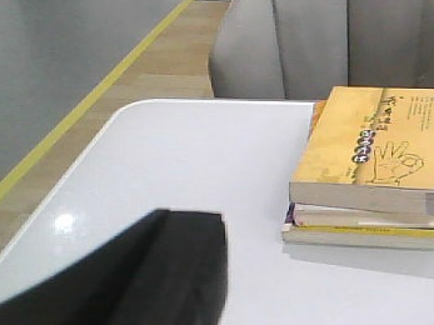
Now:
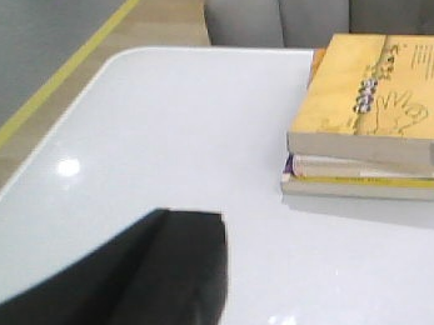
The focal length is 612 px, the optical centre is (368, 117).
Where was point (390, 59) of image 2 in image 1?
[388, 110]
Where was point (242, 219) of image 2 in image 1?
[242, 268]
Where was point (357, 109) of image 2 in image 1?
[355, 159]
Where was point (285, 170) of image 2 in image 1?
[286, 220]
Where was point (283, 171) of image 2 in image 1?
[284, 221]
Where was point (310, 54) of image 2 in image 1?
[311, 106]
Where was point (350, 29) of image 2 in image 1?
[349, 82]
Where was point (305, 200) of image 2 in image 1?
[305, 249]
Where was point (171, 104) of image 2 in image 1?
[176, 155]
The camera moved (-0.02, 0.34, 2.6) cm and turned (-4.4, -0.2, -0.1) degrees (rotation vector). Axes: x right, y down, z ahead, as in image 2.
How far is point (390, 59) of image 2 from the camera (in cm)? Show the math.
In image 1: (388, 110)
Lens distortion: small
Corrected for the turn = (388, 110) rotated by (4.4, 0.2, 0.1) degrees = (390, 63)
Parallax in y = 63 - 59 = 4 px, too small to triangulate
Depth by eye ~ 66.6 cm
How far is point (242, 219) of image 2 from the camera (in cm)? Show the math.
In image 1: (242, 268)
Lens distortion: small
Corrected for the turn = (242, 268) rotated by (4.4, 0.2, 0.1) degrees = (246, 219)
Parallax in x = 246 - 242 = 4 px, too small to triangulate
Depth by eye ~ 55.0 cm
